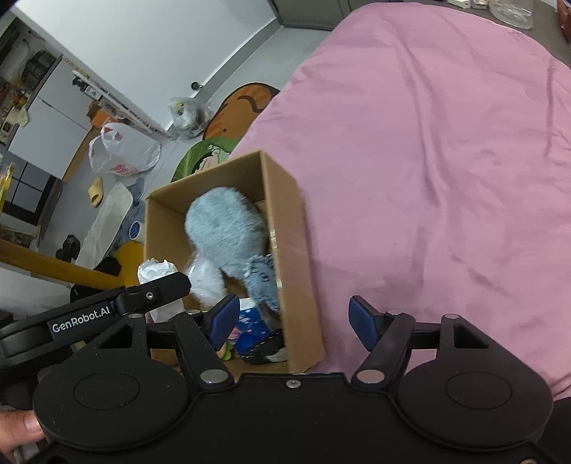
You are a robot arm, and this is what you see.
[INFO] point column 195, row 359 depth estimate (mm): 62
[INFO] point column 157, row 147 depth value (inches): 46.2
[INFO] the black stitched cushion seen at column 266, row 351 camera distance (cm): 22.2
